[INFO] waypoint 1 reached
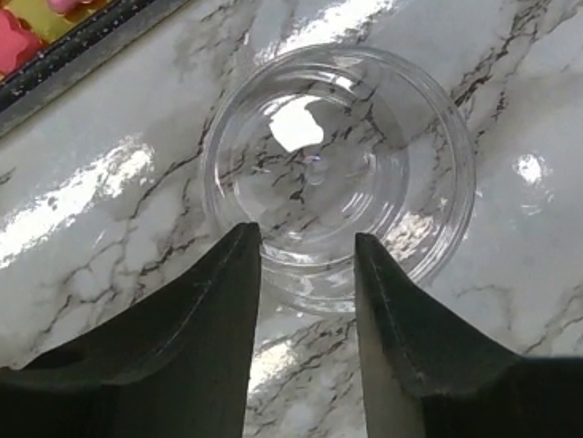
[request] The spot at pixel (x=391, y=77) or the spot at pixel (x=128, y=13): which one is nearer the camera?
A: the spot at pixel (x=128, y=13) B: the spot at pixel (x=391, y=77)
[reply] A: the spot at pixel (x=128, y=13)
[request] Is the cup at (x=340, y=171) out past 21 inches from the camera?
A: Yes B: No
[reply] B: No
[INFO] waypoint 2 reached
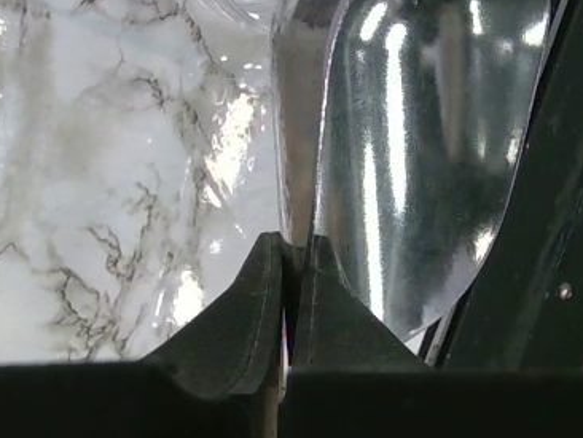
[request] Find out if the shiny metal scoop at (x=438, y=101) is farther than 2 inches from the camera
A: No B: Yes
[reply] B: Yes
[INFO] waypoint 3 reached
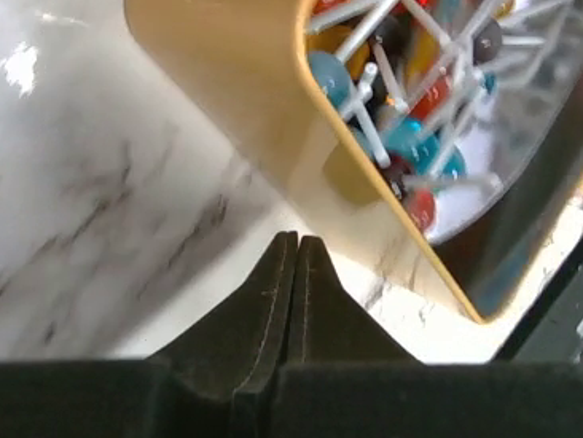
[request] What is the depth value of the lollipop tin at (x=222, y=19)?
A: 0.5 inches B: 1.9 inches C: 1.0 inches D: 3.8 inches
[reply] D: 3.8 inches
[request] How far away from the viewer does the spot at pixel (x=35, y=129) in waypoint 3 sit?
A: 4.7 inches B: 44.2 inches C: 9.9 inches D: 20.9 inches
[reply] A: 4.7 inches
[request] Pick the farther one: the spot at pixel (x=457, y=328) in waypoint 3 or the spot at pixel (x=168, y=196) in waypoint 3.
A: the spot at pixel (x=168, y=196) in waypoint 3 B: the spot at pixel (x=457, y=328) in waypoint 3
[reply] B: the spot at pixel (x=457, y=328) in waypoint 3
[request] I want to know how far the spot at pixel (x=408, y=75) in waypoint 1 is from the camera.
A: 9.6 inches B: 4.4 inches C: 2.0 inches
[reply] A: 9.6 inches
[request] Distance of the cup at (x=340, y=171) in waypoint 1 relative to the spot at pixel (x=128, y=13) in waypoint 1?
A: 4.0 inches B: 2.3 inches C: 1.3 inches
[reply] A: 4.0 inches
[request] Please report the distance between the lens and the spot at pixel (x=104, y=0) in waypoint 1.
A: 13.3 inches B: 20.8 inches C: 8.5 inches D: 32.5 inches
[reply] C: 8.5 inches
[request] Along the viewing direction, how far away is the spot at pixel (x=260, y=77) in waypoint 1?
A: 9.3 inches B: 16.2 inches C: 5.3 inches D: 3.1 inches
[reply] A: 9.3 inches
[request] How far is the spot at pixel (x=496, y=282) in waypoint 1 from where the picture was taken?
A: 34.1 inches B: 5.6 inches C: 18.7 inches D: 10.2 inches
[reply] D: 10.2 inches
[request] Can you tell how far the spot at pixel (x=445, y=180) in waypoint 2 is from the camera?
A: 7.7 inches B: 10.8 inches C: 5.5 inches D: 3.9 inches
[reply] C: 5.5 inches
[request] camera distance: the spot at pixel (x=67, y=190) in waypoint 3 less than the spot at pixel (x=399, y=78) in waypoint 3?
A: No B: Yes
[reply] B: Yes
